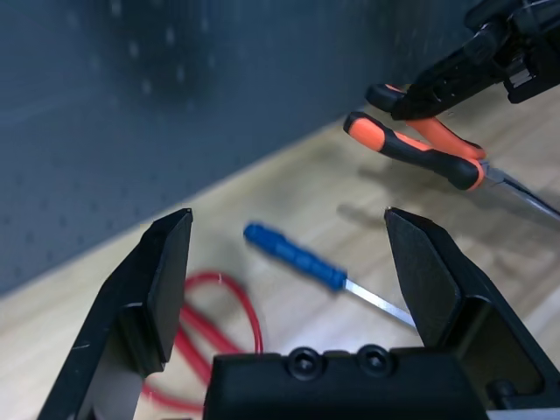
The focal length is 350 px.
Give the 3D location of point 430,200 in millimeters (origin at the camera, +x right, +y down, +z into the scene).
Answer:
(132, -9, 302)

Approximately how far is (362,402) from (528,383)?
38mm

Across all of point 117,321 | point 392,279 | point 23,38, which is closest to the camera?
point 117,321

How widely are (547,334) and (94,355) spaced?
27.4cm

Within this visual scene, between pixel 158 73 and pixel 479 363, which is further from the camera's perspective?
pixel 158 73

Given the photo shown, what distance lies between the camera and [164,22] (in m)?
0.21

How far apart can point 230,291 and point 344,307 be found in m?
0.09

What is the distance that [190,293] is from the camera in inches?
10.36

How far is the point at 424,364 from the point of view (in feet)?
0.20

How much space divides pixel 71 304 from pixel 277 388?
26.5 centimetres

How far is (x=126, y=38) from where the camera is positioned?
0.21 m

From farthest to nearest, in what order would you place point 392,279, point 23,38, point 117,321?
1. point 392,279
2. point 23,38
3. point 117,321

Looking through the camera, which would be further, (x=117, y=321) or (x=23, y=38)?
(x=23, y=38)

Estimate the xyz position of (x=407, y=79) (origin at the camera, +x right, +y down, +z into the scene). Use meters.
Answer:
(0.150, -0.155, 0.403)

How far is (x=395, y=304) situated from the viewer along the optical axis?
243 millimetres

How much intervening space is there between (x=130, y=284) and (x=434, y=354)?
6.8 centimetres

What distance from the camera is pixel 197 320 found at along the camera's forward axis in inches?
9.73

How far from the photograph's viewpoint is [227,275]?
27.1 centimetres

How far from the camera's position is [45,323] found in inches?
10.10

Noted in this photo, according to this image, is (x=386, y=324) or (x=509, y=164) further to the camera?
(x=509, y=164)

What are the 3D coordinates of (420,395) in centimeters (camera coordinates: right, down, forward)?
(2.3, 3.0, 5.6)

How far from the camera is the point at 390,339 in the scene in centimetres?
22.9

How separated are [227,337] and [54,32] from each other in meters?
0.21
